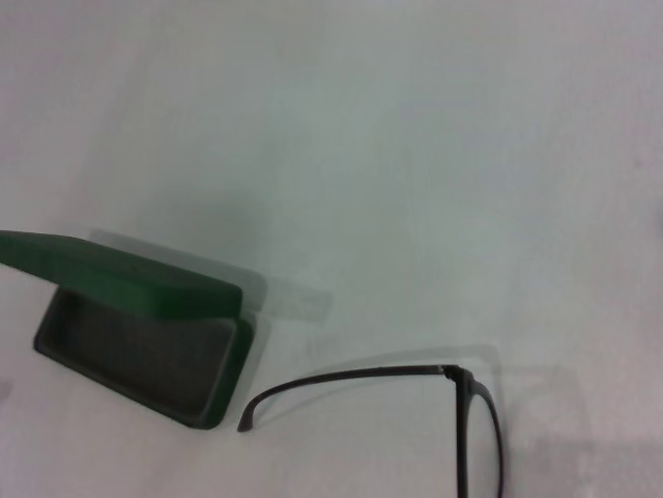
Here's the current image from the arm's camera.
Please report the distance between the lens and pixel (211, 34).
49 centimeters
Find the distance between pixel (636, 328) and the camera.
29 centimeters
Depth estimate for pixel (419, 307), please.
34 centimeters
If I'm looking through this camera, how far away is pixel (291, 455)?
35 centimeters
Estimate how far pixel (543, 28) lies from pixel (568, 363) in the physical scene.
19 centimeters
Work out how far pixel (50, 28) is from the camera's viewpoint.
62 centimeters
